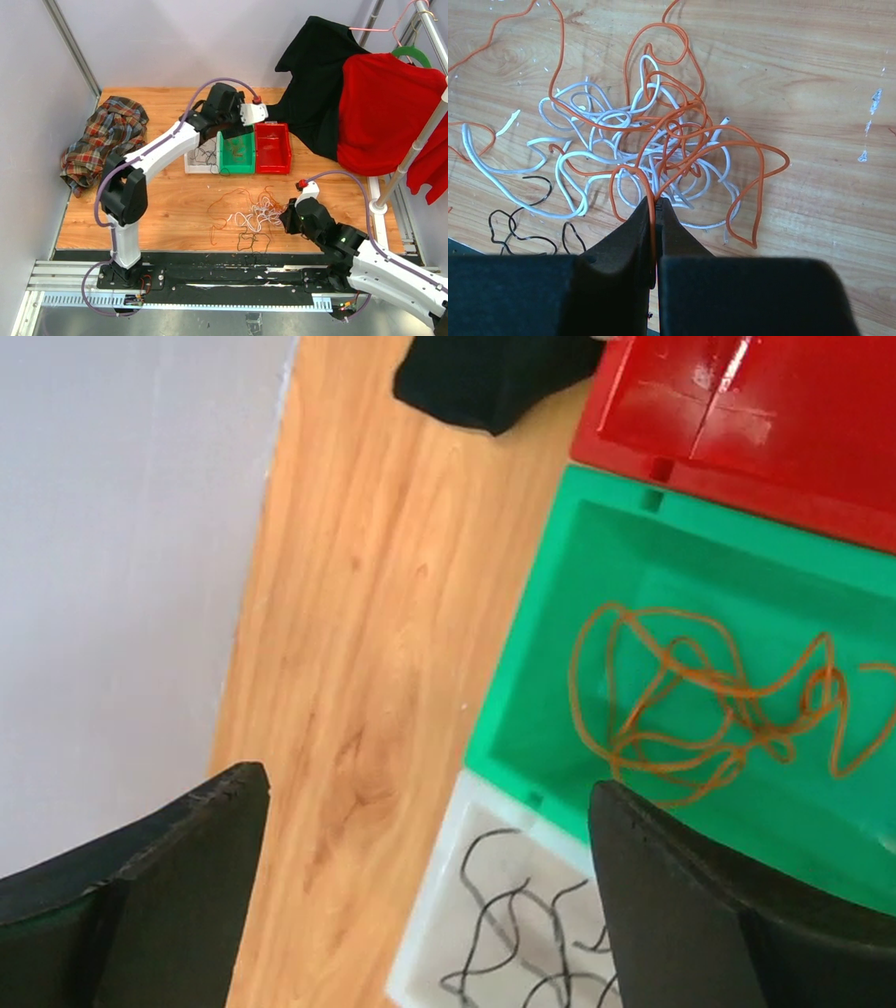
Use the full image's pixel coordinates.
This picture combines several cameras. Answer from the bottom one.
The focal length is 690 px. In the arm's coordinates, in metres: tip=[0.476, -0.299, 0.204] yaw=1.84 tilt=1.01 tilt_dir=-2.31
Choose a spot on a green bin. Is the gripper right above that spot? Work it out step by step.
Green bin: pixel (546, 632)
Where the gripper would land: (712, 727)
Gap right in the image ≈ -0.038 m
Gap up in the image ≈ 0.038 m
Image right, in the arm's axes = (cos(yaw), sin(yaw)) = (cos(1.84), sin(1.84)) = (-0.266, 0.964)
Image up, in the arm's axes = (-sin(yaw), cos(yaw)) = (-0.964, -0.266)
Move = gap right × image right + gap up × image up = -0.038 × (-0.266, 0.964) + 0.038 × (-0.964, -0.266) = (-0.027, -0.047) m
Target = tip + move = (0.476, -0.299) + (-0.027, -0.047) = (0.449, -0.346) m
Distance to move = √((-0.027)² + (-0.047)²) = 0.054 m
Lined up (within 0.02 m)? 0.054 ≥ 0.02, so no
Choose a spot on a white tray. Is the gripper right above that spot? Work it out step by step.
White tray: pixel (451, 907)
Where the gripper would land: (712, 727)
Gap right in the image ≈ -0.087 m
Gap up in the image ≈ -0.082 m
Image right, in the arm's axes = (cos(yaw), sin(yaw)) = (cos(1.84), sin(1.84)) = (-0.266, 0.964)
Image up, in the arm's axes = (-sin(yaw), cos(yaw)) = (-0.964, -0.266)
Move = gap right × image right + gap up × image up = -0.087 × (-0.266, 0.964) + (-0.082) × (-0.964, -0.266) = (0.102, -0.062) m
Target = tip + move = (0.476, -0.299) + (0.102, -0.062) = (0.578, -0.361) m
Distance to move = √(0.102² + (-0.062)²) = 0.119 m
Lined up (within 0.02 m)? 0.119 ≥ 0.02, so no
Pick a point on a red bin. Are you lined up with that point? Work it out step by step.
Red bin: pixel (852, 410)
Where the gripper would land: (712, 727)
Gap right in the image ≈ 0.046 m
Gap up in the image ≈ 0.119 m
Image right, in the arm's axes = (cos(yaw), sin(yaw)) = (cos(1.84), sin(1.84)) = (-0.266, 0.964)
Image up, in the arm's axes = (-sin(yaw), cos(yaw)) = (-0.964, -0.266)
Move = gap right × image right + gap up × image up = 0.046 × (-0.266, 0.964) + 0.119 × (-0.964, -0.266) = (-0.127, 0.013) m
Target = tip + move = (0.476, -0.299) + (-0.127, 0.013) = (0.349, -0.286) m
Distance to move = √((-0.127)² + 0.013²) = 0.128 m
Lined up (within 0.02 m)? 0.128 ≥ 0.02, so no
